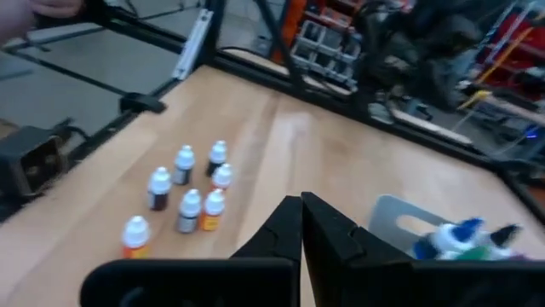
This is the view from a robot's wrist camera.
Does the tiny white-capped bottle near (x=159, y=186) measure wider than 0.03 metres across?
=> No.
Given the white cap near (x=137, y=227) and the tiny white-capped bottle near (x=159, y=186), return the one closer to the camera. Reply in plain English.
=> In this photo, of the white cap near (x=137, y=227) and the tiny white-capped bottle near (x=159, y=186), the one closer to the camera is the white cap.
